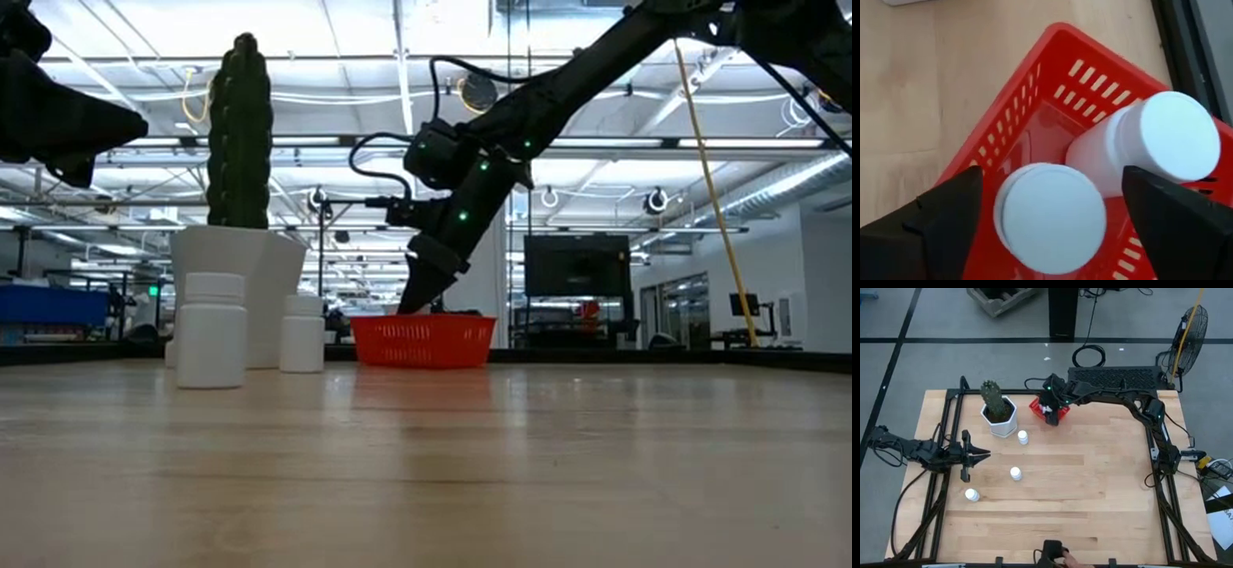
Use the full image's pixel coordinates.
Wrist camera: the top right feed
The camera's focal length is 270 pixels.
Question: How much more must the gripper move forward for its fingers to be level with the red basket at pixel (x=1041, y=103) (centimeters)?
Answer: About 6.8 cm.

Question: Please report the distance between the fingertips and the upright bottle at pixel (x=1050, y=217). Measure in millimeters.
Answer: About 21 mm.

